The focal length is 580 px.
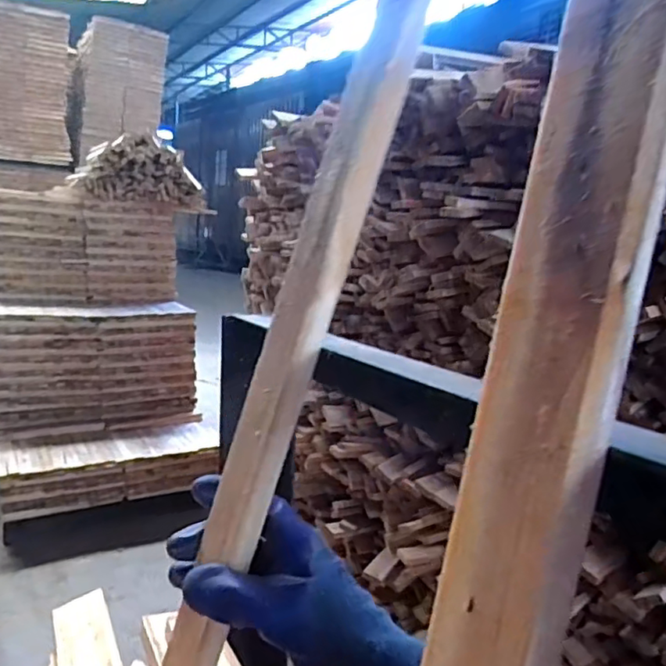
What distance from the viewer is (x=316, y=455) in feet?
5.80

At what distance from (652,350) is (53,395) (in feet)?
8.13

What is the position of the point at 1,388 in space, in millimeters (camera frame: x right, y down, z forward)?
(-1488, 250, 2542)

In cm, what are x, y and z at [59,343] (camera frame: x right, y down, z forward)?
(-125.2, 4.7, 259.6)

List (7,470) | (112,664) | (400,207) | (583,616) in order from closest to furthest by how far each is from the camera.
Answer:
(112,664) < (583,616) < (400,207) < (7,470)

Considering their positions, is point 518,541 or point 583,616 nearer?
point 518,541

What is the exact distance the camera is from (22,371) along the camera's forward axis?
2.54 meters

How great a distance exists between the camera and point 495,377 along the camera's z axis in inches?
8.32

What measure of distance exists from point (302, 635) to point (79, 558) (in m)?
2.18

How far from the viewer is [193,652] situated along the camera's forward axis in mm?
359

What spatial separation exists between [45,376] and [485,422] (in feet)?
9.06

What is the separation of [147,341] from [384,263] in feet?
5.80

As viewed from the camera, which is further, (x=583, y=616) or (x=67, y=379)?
(x=67, y=379)

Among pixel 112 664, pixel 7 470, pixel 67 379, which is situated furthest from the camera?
pixel 67 379

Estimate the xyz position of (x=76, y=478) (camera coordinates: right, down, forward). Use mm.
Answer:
(-1059, 599, 2353)

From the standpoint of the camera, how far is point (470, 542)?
0.680 ft

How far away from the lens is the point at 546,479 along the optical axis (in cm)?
18.7

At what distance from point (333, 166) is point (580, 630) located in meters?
1.16

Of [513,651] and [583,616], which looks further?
[583,616]

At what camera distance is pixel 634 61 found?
0.19m

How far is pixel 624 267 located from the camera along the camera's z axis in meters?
0.18

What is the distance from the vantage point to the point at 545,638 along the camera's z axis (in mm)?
184

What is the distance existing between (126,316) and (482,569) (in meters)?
2.74
